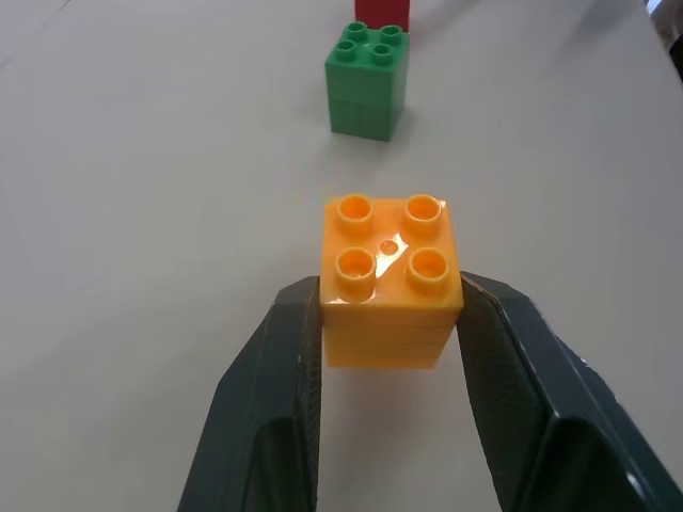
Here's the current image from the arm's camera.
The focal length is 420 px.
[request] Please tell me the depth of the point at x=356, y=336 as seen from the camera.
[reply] Around 10.1 cm
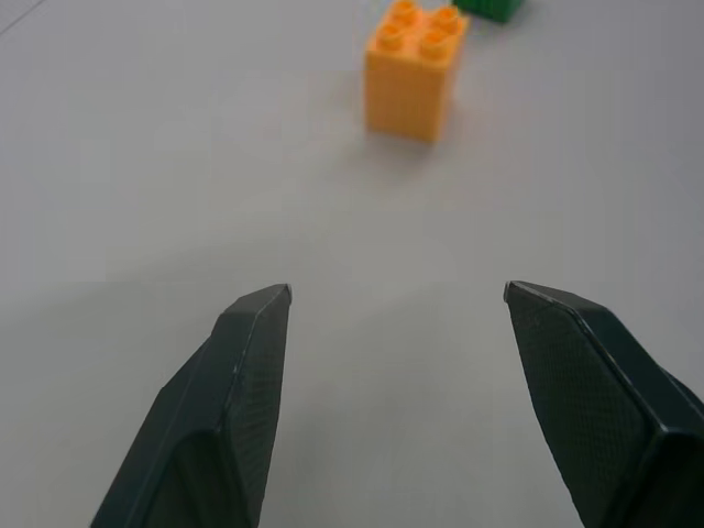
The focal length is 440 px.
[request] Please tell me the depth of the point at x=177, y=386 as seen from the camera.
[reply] Around 6.3 cm
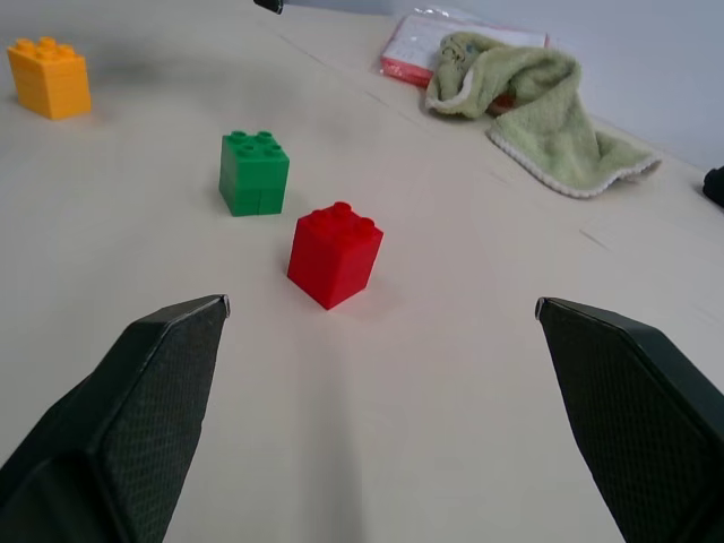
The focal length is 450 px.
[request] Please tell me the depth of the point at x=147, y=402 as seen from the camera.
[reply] Around 6.3 cm
